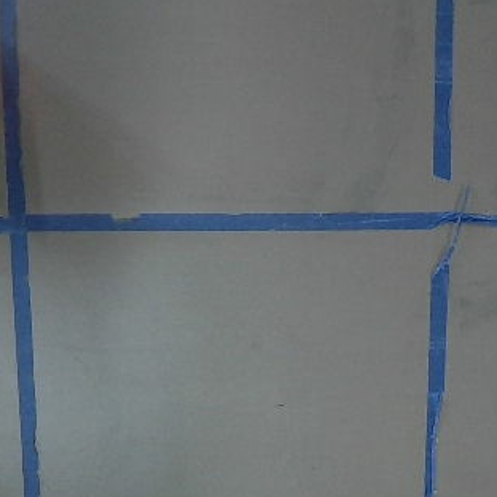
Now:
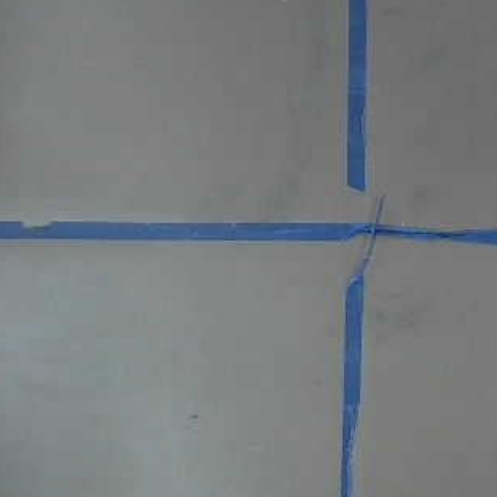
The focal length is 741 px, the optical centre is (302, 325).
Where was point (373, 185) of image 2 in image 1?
[459, 174]
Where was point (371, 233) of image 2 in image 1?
[457, 221]
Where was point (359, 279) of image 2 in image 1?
[444, 267]
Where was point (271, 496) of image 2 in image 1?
[356, 483]
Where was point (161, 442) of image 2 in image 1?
[247, 431]
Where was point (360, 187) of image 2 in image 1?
[446, 176]
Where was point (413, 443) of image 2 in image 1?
[496, 429]
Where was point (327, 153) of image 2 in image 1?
[413, 143]
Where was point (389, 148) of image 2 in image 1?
[475, 137]
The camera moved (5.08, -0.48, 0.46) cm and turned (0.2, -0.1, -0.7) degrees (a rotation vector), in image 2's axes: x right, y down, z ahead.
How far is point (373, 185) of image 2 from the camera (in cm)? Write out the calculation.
In image 1: (459, 174)
Lens distortion: small
Without the rotation = (459, 174) rotated by (-0.2, 0.1, 0.7) degrees = (462, 179)
Parallax in x = 462 - 373 = 89 px
Pixels from centre = 462 - 302 = 160 px
Depth = (focal length * move right - pixels from centre * move ahead) / parallax = (741 * 5.08 - 160 * 0.46) / 89 = (3764.28 - 73.6) / 89 = 3690.68 / 89 = 41.5 cm
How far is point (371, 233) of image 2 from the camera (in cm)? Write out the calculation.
In image 1: (457, 221)
Lens distortion: small
Without the rotation = (457, 221) rotated by (-0.2, 0.1, 0.7) degrees = (460, 226)
Parallax in x = 460 - 371 = 89 px
Pixels from centre = 460 - 302 = 158 px
Depth = (focal length * move right - pixels from centre * move ahead) / parallax = (741 * 5.08 - 158 * 0.46) / 89 = (3764.28 - 72.68) / 89 = 3691.6 / 89 = 41.5 cm
